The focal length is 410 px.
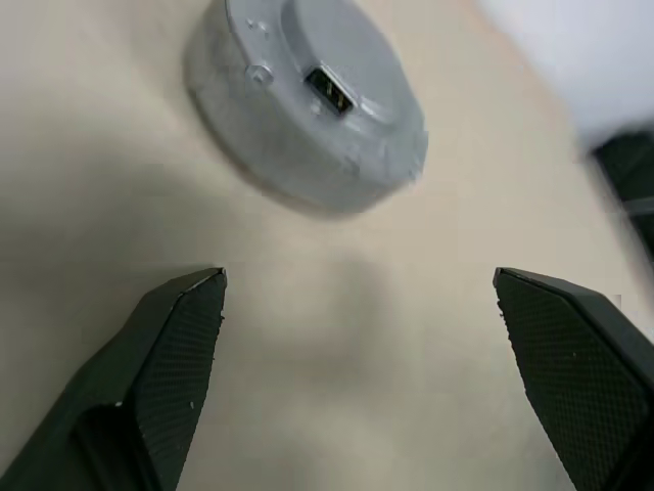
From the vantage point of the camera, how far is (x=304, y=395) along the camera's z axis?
102mm

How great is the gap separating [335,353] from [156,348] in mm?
63

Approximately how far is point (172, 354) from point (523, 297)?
72 millimetres

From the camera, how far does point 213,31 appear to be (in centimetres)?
10.1

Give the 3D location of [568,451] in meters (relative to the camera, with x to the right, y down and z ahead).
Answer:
(0.044, 0.037, 0.071)

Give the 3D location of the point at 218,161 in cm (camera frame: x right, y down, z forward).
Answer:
(-3.0, -2.4, 11.0)

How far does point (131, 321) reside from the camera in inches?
2.62

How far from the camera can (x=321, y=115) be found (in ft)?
0.336

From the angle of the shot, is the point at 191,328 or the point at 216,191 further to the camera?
the point at 216,191

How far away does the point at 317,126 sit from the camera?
100 mm

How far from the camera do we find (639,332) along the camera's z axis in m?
0.066

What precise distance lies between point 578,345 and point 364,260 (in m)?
0.078

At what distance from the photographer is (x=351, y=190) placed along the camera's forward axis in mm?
118

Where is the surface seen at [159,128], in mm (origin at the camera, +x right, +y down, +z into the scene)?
(-43, -31, 101)

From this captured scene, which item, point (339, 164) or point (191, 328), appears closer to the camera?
point (191, 328)

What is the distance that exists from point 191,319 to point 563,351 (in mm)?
69

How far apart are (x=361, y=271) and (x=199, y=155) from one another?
0.063 metres

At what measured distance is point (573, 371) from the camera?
7.0 centimetres

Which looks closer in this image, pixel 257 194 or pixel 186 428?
pixel 186 428

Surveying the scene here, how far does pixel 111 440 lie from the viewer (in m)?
0.055

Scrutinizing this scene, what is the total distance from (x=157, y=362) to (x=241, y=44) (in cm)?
7.3
